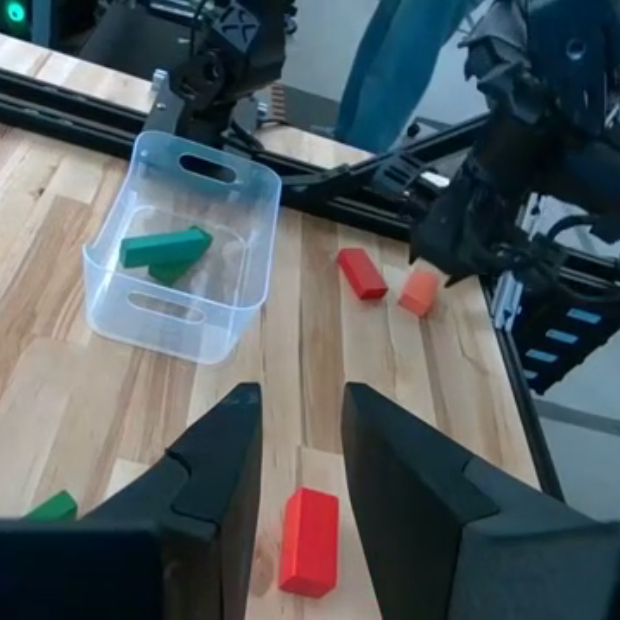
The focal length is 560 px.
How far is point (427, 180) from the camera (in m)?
0.529
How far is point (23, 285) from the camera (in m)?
0.459
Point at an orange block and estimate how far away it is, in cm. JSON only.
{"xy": [418, 292], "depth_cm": 59.3}
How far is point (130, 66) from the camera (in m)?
1.889
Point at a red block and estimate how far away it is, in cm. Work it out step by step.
Location: (311, 527)
Edge pixels: (283, 541), (337, 543)
Size in pixels = √((337 − 283)² + (543 − 541)²) = 54 px
Real size ≈ 3.5 cm
Distance from the camera = focal length × real size / size in pixels = 560 × 3.5 / 54 = 36.3 cm
